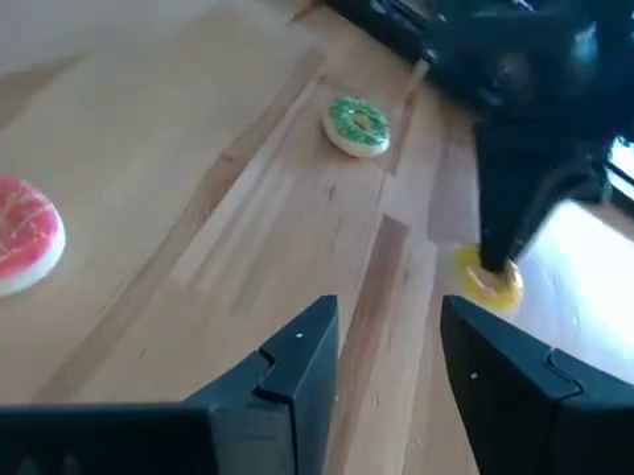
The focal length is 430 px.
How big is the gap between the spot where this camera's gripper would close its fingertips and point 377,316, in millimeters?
123

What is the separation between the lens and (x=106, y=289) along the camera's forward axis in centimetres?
17.8

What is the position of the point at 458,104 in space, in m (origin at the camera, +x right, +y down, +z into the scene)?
(0.144, -0.135, 0.424)

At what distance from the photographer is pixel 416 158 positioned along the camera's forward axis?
1.093ft

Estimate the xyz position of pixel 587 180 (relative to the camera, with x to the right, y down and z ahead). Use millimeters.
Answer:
(152, -33, 229)

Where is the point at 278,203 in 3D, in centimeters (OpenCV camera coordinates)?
(-2.1, -1.9, 24.3)

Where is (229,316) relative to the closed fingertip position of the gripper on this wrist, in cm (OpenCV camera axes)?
(-5.9, 1.6, 8.6)

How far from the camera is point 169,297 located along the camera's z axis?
187mm

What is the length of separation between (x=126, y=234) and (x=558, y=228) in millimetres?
349

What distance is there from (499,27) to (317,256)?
139 millimetres

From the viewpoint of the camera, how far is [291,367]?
0.07 meters

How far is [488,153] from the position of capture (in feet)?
0.72

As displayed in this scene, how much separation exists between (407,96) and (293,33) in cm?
11.2

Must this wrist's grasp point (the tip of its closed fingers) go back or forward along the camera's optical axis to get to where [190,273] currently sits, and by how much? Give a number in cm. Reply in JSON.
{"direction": "forward", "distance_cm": 9.0}

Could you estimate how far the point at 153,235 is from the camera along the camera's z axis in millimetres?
200

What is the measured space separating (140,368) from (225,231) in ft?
0.25

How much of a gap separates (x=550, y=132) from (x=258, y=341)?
0.17m

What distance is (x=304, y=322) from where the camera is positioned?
0.288ft

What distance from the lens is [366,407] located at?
195mm

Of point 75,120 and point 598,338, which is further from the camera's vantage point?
point 598,338

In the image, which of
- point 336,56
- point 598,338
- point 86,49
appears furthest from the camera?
point 336,56

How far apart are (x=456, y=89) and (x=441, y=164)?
0.438 ft

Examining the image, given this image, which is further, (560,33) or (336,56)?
(336,56)

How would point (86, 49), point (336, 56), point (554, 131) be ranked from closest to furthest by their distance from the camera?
point (554, 131) < point (86, 49) < point (336, 56)

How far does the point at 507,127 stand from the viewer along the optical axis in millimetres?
211

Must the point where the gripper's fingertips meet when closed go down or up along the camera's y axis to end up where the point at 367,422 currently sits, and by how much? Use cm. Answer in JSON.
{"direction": "down", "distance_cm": 6.4}

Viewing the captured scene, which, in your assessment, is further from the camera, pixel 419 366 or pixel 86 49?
pixel 86 49
